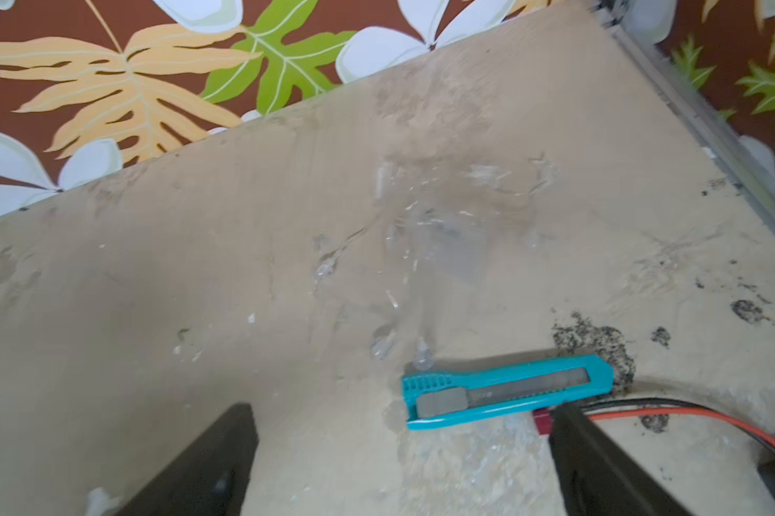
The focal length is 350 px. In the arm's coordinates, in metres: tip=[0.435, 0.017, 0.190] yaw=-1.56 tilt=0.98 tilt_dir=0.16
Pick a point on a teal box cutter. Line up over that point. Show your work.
Teal box cutter: at (446, 398)
Where the gripper would land: (452, 426)
Offset right in the image ≈ -0.003 m
Offset up in the image ≈ 0.016 m
Image right, in the arm's axes = (cos(yaw), sin(yaw)) = (cos(-1.56), sin(-1.56)) = (0.011, -1.000)
Image up, in the arm's axes = (-sin(yaw), cos(yaw)) = (1.000, 0.011)
Move = offset right · image right + offset up · image up = -0.003 · (0.011, -1.000) + 0.016 · (1.000, 0.011) = (0.016, 0.003) m
New position = tip + move = (0.435, 0.017) + (0.016, 0.003) = (0.451, 0.020) m
Length of the move = √(0.016² + 0.003²) = 0.016 m
Lined up to begin with (within 0.02 m)? 0.016 < 0.02, so yes
